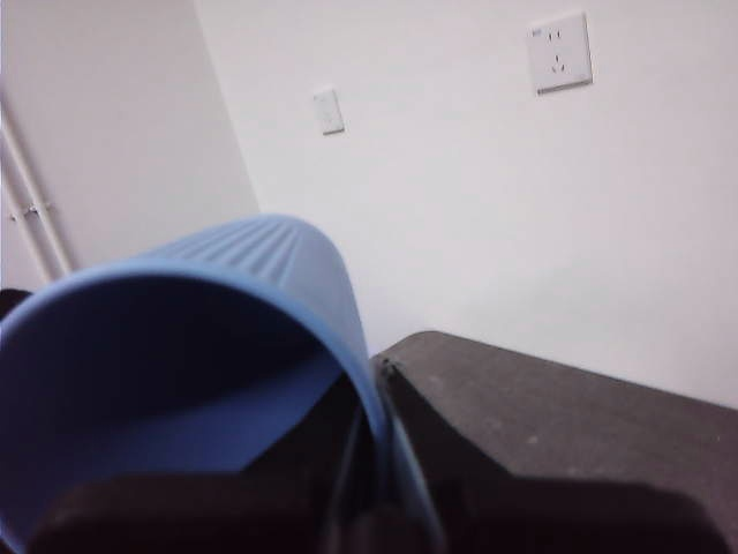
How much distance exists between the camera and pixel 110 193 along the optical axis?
127.9 cm

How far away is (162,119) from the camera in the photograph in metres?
1.308

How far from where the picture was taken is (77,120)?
3.979 ft

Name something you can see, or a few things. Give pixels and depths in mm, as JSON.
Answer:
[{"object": "tilted cup", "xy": [174, 382], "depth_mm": 159}]

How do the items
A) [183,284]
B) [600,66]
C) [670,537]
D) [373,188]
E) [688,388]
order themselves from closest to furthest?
[670,537], [183,284], [600,66], [688,388], [373,188]

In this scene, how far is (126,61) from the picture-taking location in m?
1.244

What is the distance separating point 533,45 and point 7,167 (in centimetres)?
113.3

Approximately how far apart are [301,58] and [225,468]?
107.4 cm

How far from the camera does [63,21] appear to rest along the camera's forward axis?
1163mm

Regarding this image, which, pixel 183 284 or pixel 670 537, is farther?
pixel 183 284

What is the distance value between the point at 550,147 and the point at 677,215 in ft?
0.635

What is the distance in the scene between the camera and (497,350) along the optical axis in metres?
0.974

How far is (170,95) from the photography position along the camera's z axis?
1.308 metres

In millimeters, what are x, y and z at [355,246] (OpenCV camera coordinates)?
(-52, -67, 1202)

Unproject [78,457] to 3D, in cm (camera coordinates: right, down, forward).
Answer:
(-6.9, 4.2, 12.1)

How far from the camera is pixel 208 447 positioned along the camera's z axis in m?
0.153

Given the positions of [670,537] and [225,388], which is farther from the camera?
[225,388]

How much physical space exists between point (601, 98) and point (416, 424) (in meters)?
0.696
